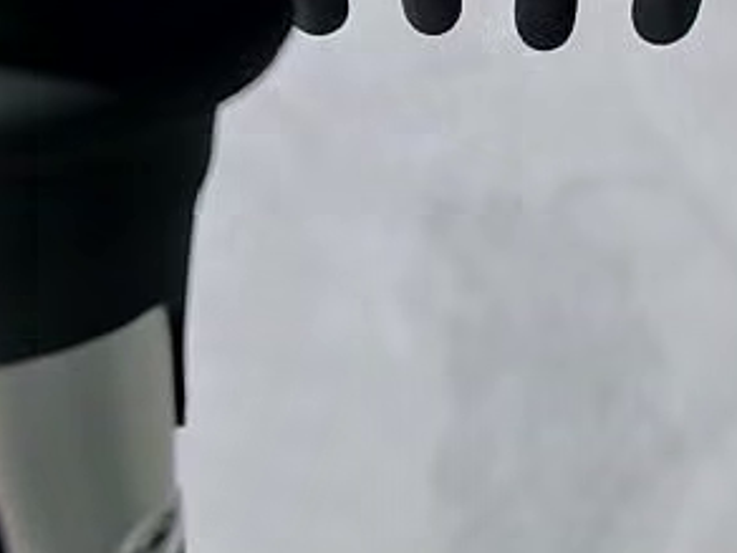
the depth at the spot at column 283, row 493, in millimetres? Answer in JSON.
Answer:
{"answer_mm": 281}
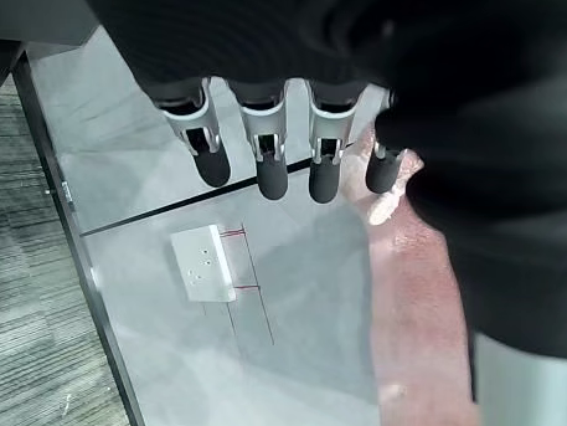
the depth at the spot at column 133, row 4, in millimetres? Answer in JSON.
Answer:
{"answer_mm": 74}
